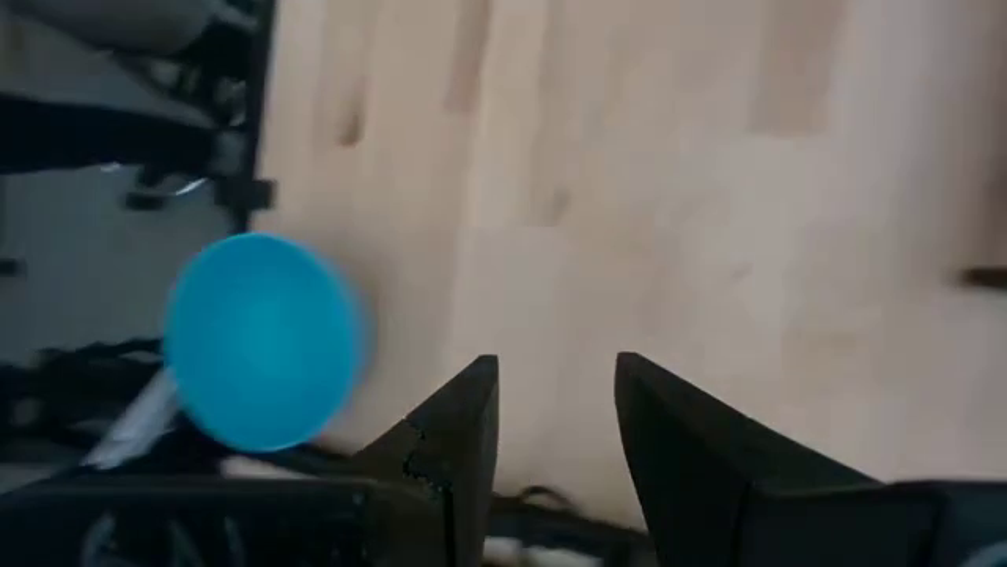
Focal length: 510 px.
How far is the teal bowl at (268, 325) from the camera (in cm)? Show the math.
Actual span ≈ 14.6 cm
Edges: (214, 436), (308, 249)
Span in the image = √((308 − 214)² + (436 − 249)²) = 209 px
Distance = focal length × actual span / span in the image = 510 × 14.6 / 209 = 35.6 cm
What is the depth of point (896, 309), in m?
0.320
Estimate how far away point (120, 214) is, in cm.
46.8
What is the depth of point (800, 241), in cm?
33.2
